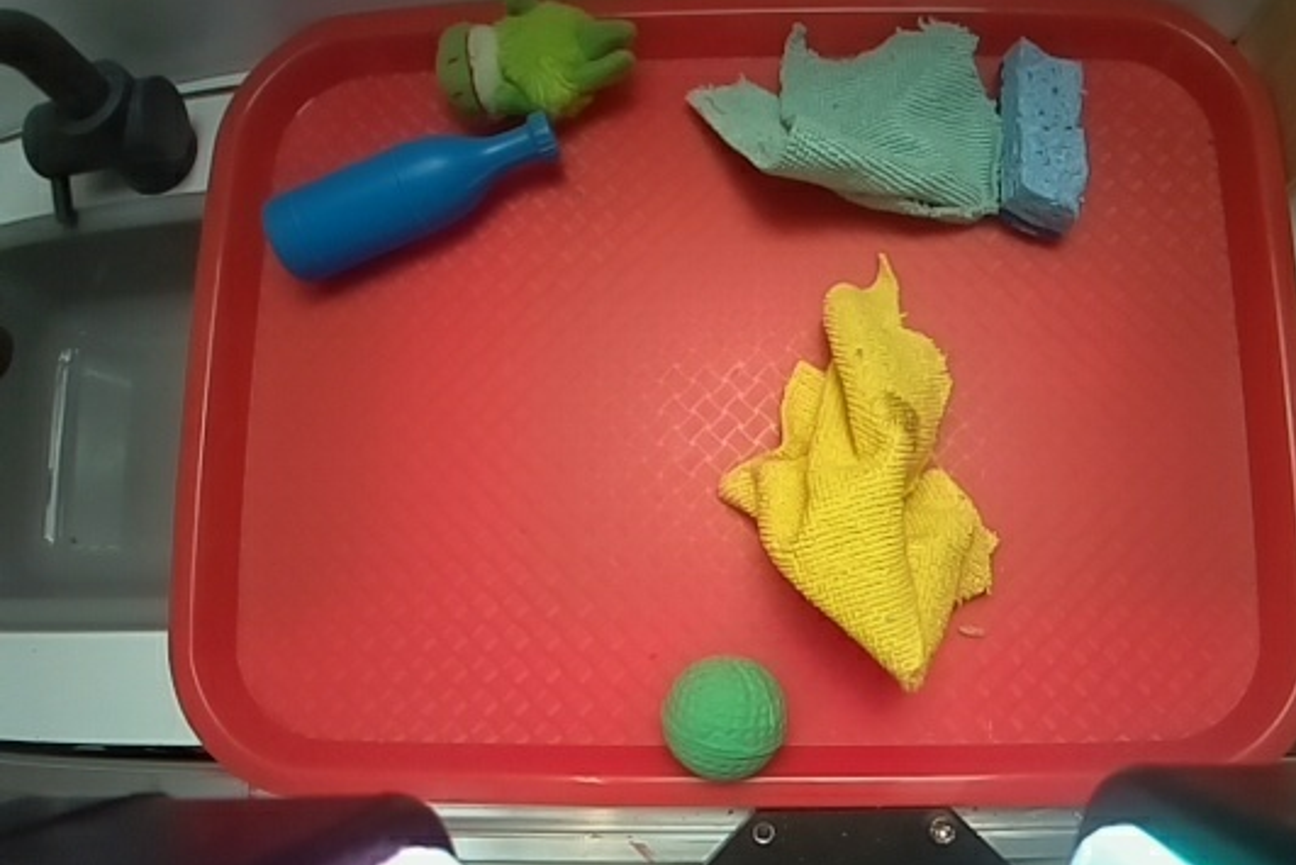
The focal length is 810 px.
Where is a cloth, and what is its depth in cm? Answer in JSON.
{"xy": [868, 529], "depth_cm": 24.4}
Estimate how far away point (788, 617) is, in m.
0.277
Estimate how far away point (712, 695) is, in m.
0.249
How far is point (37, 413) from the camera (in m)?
0.302
